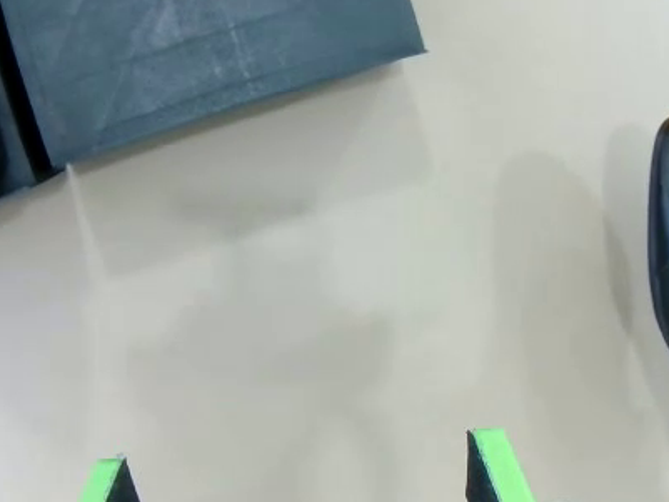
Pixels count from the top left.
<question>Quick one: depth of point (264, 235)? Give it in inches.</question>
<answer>14.7 in.</answer>
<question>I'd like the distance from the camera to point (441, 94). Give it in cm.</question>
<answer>About 38.9 cm.</answer>
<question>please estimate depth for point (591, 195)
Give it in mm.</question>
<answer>Around 402 mm.</answer>
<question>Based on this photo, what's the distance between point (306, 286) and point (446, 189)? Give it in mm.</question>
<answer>The distance is about 110 mm.</answer>
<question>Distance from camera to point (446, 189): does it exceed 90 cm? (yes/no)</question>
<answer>no</answer>
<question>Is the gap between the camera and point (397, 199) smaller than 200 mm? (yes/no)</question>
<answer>no</answer>
